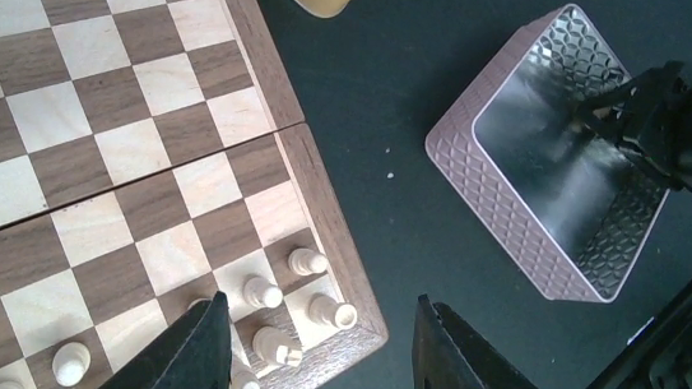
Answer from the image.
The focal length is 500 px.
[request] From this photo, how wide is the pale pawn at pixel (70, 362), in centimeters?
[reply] About 1.5 centimeters.
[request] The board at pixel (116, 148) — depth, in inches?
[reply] About 10.0 inches.
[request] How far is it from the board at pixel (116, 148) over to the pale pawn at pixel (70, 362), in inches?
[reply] About 4.0 inches.
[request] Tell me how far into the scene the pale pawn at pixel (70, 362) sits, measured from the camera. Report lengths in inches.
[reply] About 8.9 inches.
